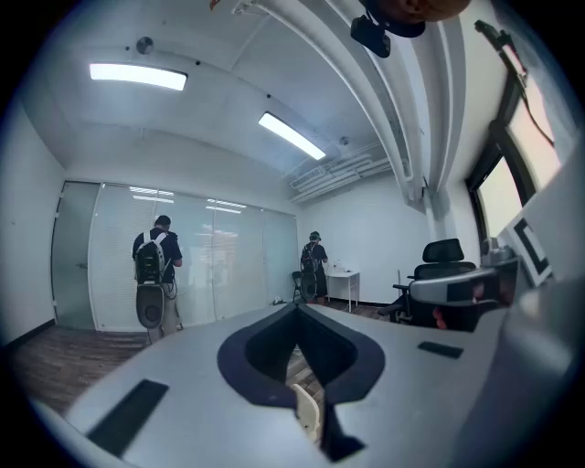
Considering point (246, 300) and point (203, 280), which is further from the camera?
point (246, 300)

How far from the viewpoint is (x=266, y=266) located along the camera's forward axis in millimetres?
3060

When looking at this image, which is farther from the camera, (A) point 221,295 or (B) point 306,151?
(A) point 221,295

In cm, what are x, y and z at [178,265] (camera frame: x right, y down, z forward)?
(-137.2, 37.9, 134.3)

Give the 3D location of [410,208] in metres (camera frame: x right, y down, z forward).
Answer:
(2.178, -0.466, 2.082)

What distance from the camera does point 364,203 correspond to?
2.751m

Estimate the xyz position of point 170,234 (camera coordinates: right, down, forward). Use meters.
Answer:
(-1.458, 0.007, 1.311)

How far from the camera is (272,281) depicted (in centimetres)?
310.1

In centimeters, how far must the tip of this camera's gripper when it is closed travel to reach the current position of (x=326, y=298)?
359.5

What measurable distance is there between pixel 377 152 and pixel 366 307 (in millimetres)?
3180

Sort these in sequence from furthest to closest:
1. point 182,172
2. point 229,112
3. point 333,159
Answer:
point 333,159
point 182,172
point 229,112

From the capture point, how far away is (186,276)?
194.9 cm

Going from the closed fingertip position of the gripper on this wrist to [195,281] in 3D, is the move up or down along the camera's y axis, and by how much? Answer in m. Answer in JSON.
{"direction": "down", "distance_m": 0.789}

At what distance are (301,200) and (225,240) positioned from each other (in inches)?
85.97

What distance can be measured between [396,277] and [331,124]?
2973 millimetres

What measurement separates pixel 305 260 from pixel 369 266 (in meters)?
1.350

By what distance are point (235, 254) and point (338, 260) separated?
7.508ft

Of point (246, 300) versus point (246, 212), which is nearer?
point (246, 300)

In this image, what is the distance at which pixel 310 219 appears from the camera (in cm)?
378.4

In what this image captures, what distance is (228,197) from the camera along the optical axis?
8.731ft

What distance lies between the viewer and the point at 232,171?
275.2 centimetres

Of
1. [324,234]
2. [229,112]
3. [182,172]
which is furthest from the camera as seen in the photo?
[324,234]

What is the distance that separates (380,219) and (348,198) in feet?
2.907

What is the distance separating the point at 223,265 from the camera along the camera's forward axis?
2438 millimetres

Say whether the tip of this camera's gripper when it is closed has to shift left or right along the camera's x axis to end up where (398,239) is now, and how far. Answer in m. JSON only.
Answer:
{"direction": "right", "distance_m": 1.963}

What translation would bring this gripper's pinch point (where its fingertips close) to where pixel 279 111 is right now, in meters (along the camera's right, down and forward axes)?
(-0.224, -1.914, 1.555)

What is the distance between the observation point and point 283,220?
11.910 ft
